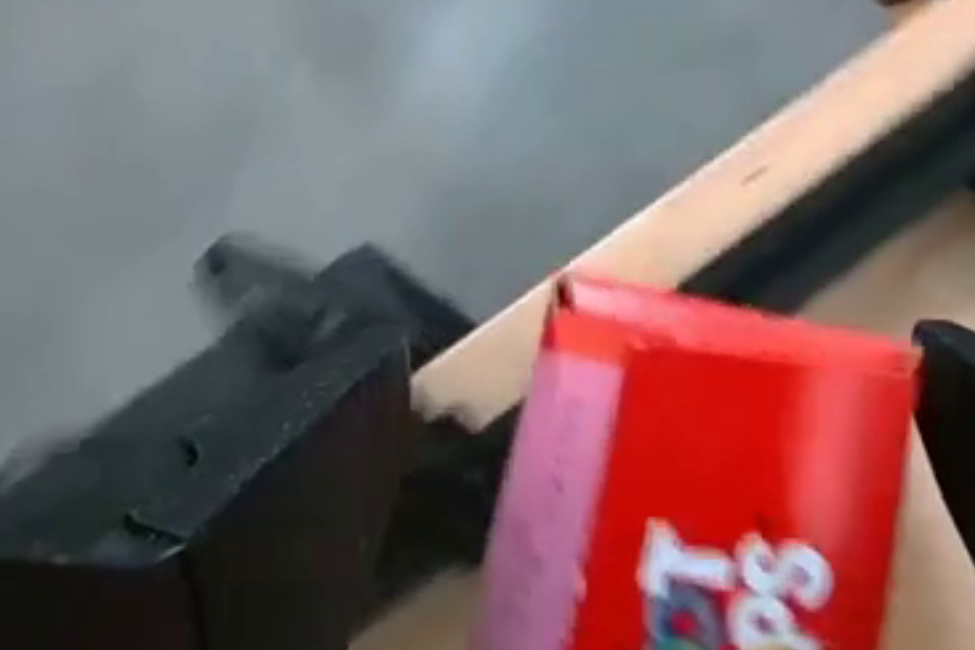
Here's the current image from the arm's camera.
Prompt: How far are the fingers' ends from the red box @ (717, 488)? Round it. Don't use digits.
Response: two centimetres

